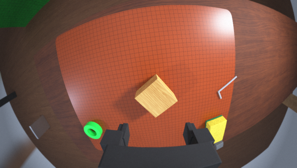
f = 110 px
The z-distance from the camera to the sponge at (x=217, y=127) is 25.3 centimeters.
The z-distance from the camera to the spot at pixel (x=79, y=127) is 29.6 centimeters.
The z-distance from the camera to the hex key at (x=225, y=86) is 24.2 centimeters.
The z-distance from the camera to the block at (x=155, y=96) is 21.3 centimeters.
